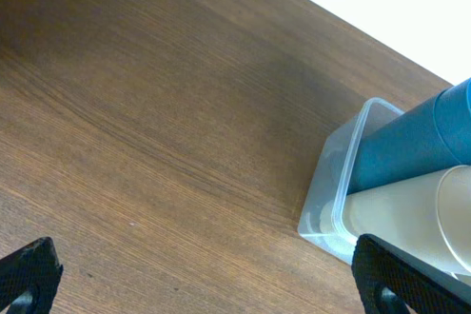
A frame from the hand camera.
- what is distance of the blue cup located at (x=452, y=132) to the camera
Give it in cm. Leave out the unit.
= 26.6
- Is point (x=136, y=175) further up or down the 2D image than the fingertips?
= up
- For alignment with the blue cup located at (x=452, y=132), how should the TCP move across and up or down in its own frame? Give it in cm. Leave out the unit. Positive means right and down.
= [21.3, 3.7]
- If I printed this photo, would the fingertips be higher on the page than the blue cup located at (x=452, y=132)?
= no
